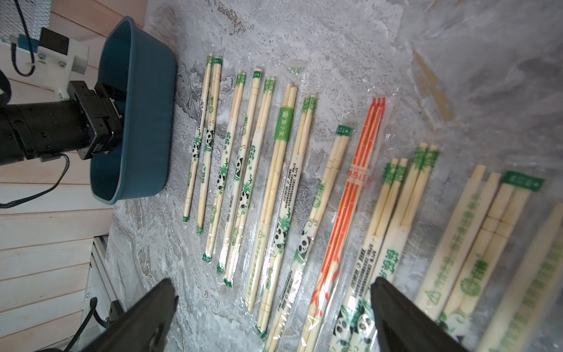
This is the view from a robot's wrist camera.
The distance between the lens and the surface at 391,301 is 9 centimeters.
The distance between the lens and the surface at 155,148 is 29 centimeters.
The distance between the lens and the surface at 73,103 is 24 centimeters.
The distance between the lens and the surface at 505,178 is 11 centimeters.
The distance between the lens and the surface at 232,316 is 22 centimeters.
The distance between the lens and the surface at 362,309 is 14 centimeters.
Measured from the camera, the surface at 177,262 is 29 centimeters away.
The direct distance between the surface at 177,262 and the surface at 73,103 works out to 23 centimeters.
